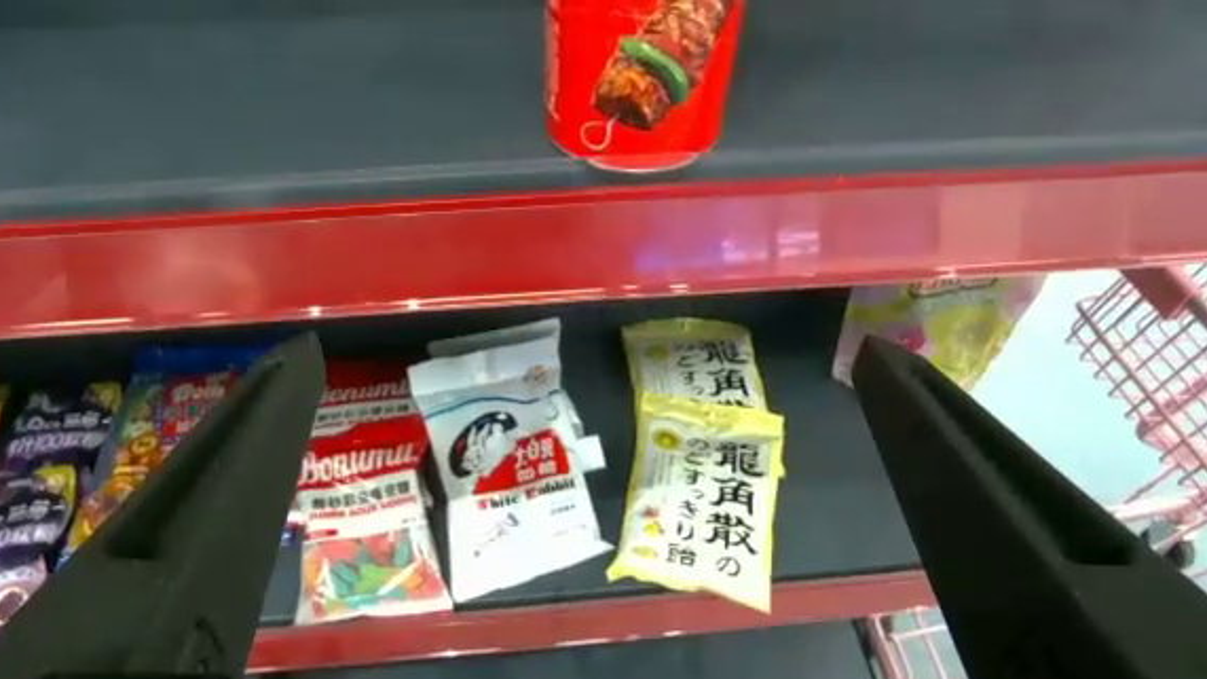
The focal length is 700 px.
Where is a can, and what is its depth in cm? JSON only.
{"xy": [641, 53], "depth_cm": 21.5}
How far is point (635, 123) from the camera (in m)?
0.232
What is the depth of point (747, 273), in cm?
26.1
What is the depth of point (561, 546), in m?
0.589
